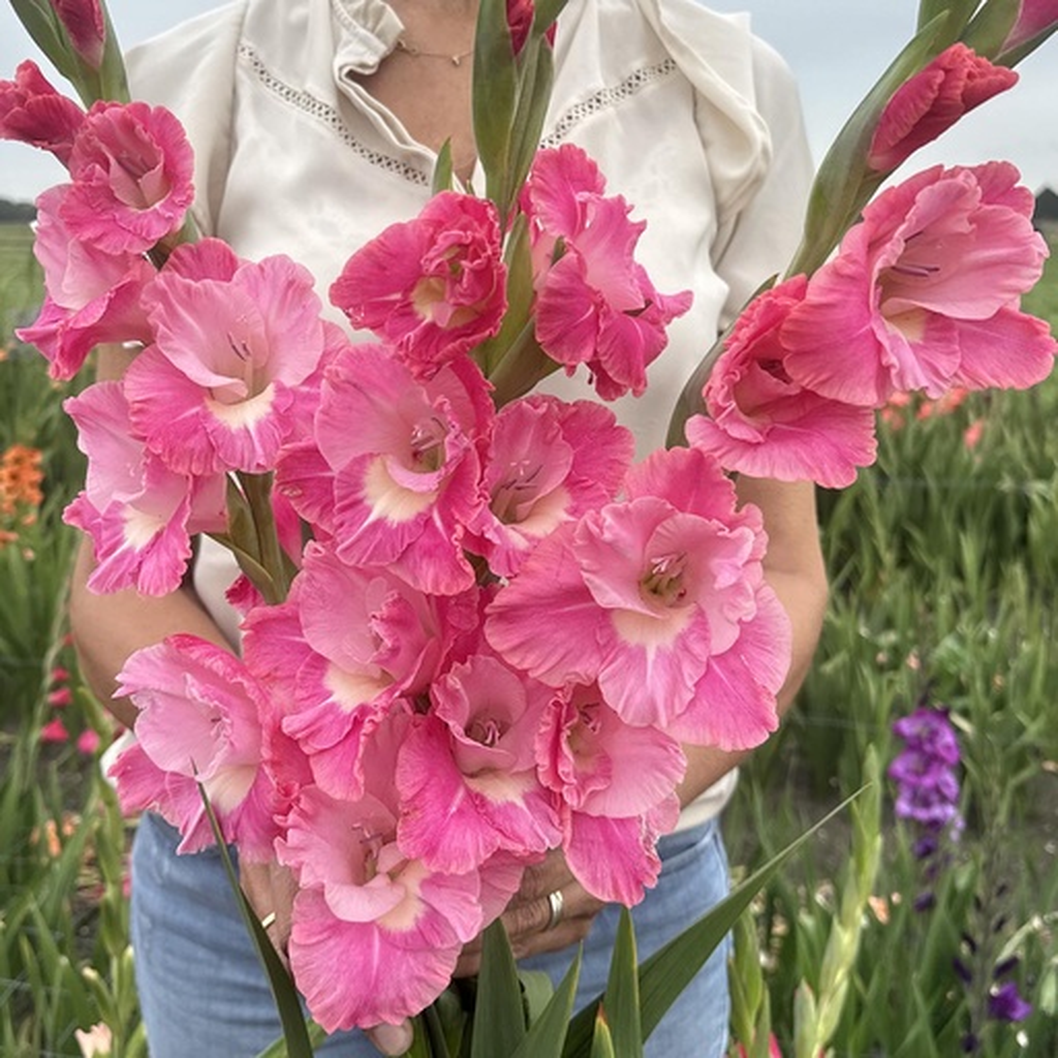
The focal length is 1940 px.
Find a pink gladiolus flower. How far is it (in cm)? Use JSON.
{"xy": [372, 906], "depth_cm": 89.5}
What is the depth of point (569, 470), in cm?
89.8
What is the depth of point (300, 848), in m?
0.895
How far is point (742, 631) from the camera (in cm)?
88.4
